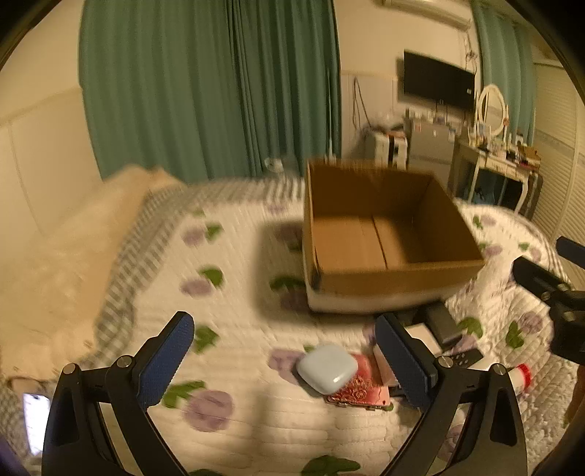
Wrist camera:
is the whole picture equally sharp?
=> no, the middle is fairly clear but the left side looks blurry and smeared.
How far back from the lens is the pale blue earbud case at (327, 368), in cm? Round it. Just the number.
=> 18
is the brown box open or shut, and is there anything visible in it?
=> it's open at the top, and nothing can be seen inside from this angle.
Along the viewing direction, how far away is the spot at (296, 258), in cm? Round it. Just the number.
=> 33
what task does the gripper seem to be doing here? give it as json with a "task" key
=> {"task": "reaching toward small items on a bed, possibly to pick them up and put them in the box"}
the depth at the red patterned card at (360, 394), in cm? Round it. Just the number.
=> 18
